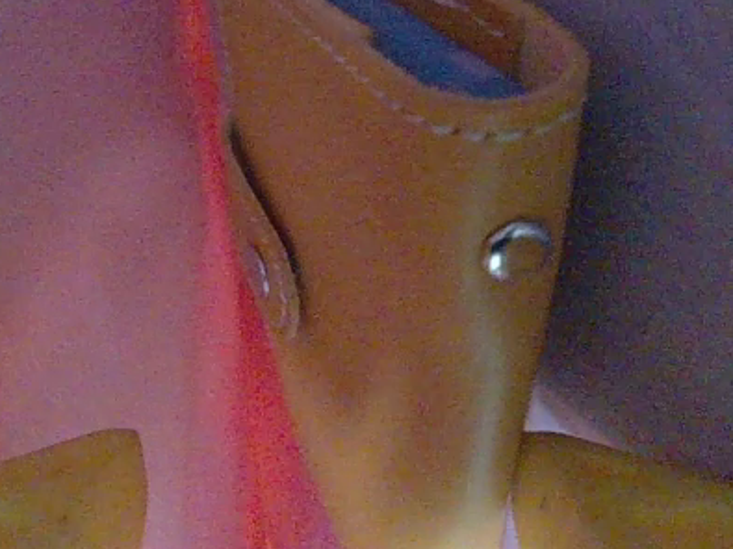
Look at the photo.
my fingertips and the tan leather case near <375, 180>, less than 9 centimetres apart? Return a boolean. True
